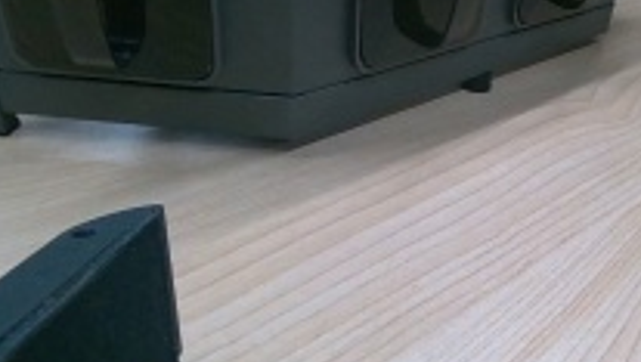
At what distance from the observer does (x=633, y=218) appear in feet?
0.902

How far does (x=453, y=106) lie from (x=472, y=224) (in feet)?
0.364

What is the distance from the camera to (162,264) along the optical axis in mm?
95

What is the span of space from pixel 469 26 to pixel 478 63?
54 millimetres

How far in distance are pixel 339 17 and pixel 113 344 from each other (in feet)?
0.752

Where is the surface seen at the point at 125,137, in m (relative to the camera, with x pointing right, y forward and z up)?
(-0.090, 0.335, 0.020)

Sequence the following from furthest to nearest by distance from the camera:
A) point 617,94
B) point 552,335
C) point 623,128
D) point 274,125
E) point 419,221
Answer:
point 617,94, point 623,128, point 274,125, point 419,221, point 552,335

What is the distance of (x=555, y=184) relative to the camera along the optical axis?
0.983 ft

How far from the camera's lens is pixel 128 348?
85 millimetres

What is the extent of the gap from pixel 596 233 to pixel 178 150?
19.1cm

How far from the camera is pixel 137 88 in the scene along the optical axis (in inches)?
12.13

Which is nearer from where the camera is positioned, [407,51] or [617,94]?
[407,51]

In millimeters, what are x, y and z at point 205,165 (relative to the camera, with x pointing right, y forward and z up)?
(-50, 313, 7)

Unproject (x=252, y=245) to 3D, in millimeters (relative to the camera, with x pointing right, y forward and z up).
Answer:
(-25, 263, -25)

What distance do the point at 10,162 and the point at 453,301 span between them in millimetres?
203

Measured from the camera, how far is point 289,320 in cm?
22.7

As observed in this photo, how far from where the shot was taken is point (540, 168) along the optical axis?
310mm

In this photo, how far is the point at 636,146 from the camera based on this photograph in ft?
1.085

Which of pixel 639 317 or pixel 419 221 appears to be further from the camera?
pixel 419 221

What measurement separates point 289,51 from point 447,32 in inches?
3.03

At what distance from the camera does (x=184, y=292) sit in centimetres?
23.9

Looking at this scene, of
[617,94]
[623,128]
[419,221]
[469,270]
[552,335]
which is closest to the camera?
[552,335]

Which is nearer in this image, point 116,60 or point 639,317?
point 639,317
